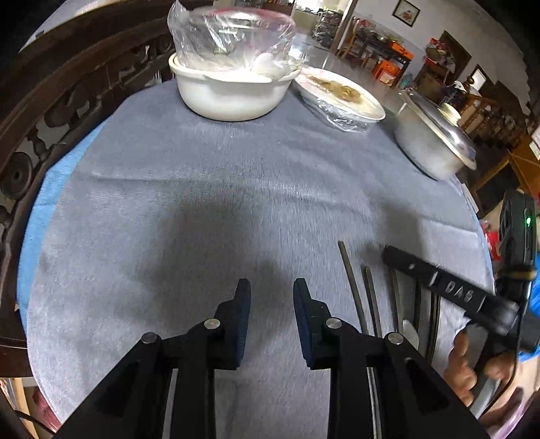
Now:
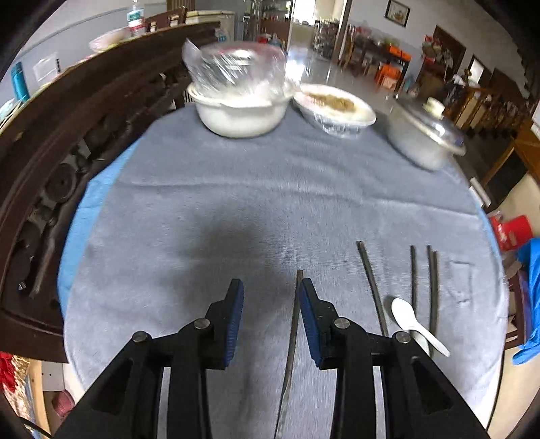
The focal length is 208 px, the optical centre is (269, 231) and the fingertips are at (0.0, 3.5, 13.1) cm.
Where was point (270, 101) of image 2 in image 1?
[270, 77]
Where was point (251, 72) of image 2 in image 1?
[250, 39]
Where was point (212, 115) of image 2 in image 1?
[195, 91]
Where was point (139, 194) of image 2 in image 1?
[99, 189]
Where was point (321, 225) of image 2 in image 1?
[322, 242]
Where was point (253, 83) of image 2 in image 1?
[251, 53]
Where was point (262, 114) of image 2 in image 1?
[258, 94]
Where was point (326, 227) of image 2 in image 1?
[327, 246]
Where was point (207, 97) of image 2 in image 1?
[190, 68]
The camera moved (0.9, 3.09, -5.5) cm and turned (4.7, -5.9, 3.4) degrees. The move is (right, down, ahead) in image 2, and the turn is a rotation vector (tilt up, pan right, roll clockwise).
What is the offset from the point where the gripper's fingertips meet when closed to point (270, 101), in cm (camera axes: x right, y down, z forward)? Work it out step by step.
In image 1: (270, 77)
Lens distortion: too large to triangulate
Depth by eye ≈ 24.2 cm
Right of the camera ≈ 0.1 cm
Down from the camera ≈ -17.8 cm
Offset = (right, down, depth) - fingertips = (0.1, -17.8, 24.2) - (0.0, 3.5, 13.1) = (0.1, -21.3, 11.1) cm
If I closed now, would that point be between the fingertips? no
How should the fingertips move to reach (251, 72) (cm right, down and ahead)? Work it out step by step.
In image 1: (250, 39)
Lens distortion: too large to triangulate
Depth by eye ≈ 21.3 cm
Right of the camera ≈ -2.3 cm
Down from the camera ≈ -20.9 cm
Offset = (right, down, depth) - fingertips = (-2.3, -20.9, 21.3) - (0.0, 3.5, 13.1) = (-2.3, -24.4, 8.2) cm
If I closed now, would that point be between the fingertips? no
